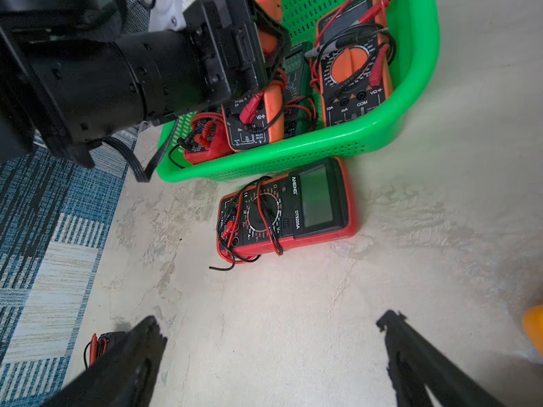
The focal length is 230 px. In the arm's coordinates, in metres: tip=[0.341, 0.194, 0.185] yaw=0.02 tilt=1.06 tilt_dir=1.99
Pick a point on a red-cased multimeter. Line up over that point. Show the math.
Red-cased multimeter: at (285, 212)
Spot straight below the gripper: (373, 328)
Error right in the image ~ -0.071 m
Error up in the image ~ 0.114 m
Image right, in the arm's axes = (cos(yaw), sin(yaw)) = (cos(0.02), sin(0.02)) = (1.000, 0.020)
Image up, in the arm's axes = (-sin(yaw), cos(yaw)) = (-0.020, 1.000)
Move = error right * image right + error up * image up = -0.071 * (1.000, 0.020) + 0.114 * (-0.020, 1.000) = (-0.073, 0.113) m
Goal = tip + move = (0.341, 0.194) + (-0.073, 0.113) = (0.268, 0.307) m
Length of the move = sqrt((-0.073)**2 + 0.113**2) = 0.135 m
Lined up already (within 0.02 m)? 0.135 >= 0.02, so no
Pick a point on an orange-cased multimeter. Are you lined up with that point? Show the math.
Orange-cased multimeter: at (258, 121)
Spot straight below the gripper: (373, 328)
Error right in the image ~ -0.060 m
Error up in the image ~ 0.186 m
Image right, in the arm's axes = (cos(yaw), sin(yaw)) = (cos(0.02), sin(0.02)) = (1.000, 0.020)
Image up, in the arm's axes = (-sin(yaw), cos(yaw)) = (-0.020, 1.000)
Move = error right * image right + error up * image up = -0.060 * (1.000, 0.020) + 0.186 * (-0.020, 1.000) = (-0.064, 0.185) m
Goal = tip + move = (0.341, 0.194) + (-0.064, 0.185) = (0.277, 0.379) m
Length of the move = sqrt((-0.064)**2 + 0.185**2) = 0.196 m
Lined up (within 0.02 m)? 0.196 >= 0.02, so no
